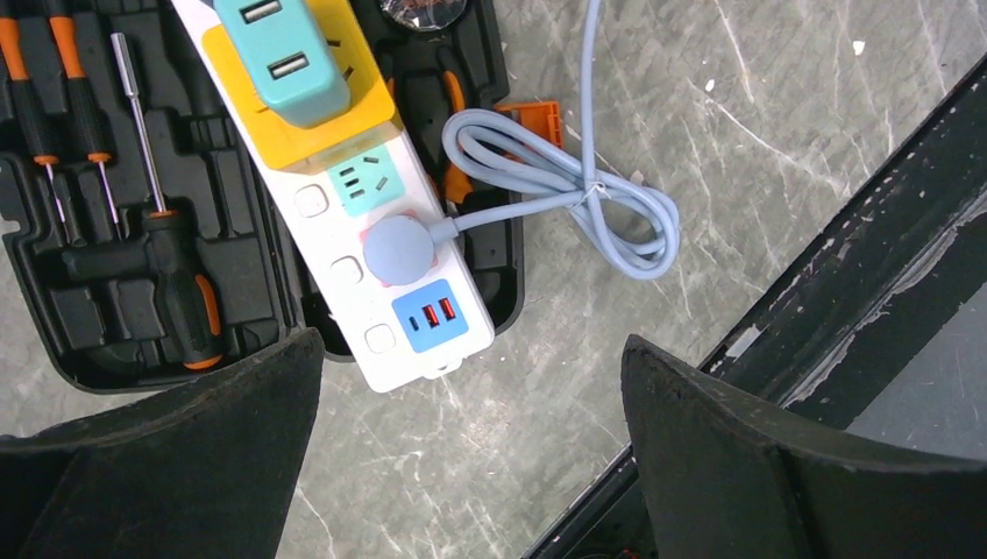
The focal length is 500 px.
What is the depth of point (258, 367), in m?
0.109
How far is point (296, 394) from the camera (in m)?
0.126
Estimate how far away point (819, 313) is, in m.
0.370
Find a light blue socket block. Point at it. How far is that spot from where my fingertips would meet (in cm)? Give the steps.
Where the fingertips would meet: pixel (471, 341), depth: about 14.9 cm
Light blue socket block: pixel (306, 96), depth: about 16.3 cm
Ahead = object depth - fingertip depth = 16.3 - 14.9 = 1.4 cm
Right of the fingertips: about -5.4 cm
Down from the fingertips: about -7.8 cm
Distance = sqrt(ahead^2 + right^2 + down^2) = sqrt(1.4^2 + (-5.4)^2 + (-7.8)^2) = 9.6 cm
